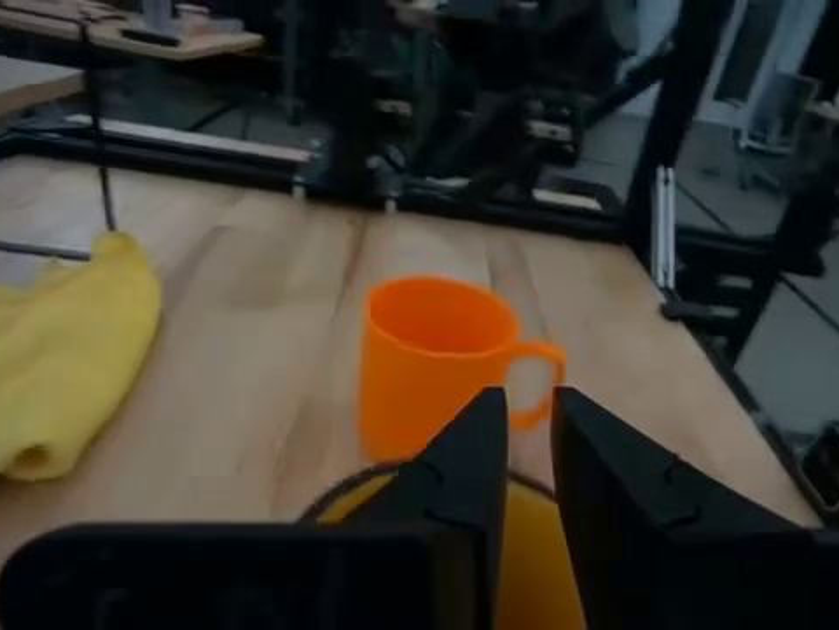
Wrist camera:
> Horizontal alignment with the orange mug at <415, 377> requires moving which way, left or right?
left
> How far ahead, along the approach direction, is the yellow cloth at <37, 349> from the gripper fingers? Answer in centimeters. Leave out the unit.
19.1
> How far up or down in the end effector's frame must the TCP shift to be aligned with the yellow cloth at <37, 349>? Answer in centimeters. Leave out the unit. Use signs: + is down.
6.6
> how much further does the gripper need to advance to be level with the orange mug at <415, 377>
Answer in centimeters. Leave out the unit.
16.2
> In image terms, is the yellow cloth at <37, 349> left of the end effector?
yes
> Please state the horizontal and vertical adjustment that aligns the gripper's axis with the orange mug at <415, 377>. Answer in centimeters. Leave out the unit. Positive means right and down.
(-4.7, 6.9)
